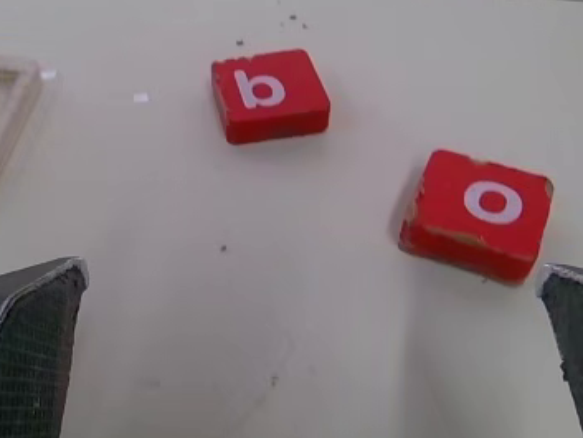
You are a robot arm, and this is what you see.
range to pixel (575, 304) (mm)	96
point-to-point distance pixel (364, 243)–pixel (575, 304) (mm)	69
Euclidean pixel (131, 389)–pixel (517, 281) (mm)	90
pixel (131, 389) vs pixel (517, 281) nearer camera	pixel (131, 389)
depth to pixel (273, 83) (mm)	188
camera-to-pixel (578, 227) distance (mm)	168
